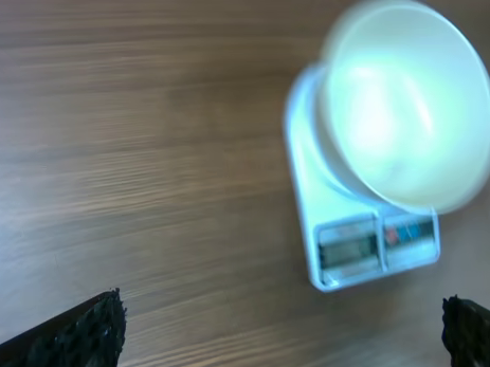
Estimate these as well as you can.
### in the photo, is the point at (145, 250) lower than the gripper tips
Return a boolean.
False

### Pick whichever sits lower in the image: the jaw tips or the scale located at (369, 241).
The jaw tips

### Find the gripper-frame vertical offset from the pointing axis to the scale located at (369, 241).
Down by 0.119 m

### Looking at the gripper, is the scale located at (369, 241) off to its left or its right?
Right

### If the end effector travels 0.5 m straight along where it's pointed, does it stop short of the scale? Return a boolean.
False

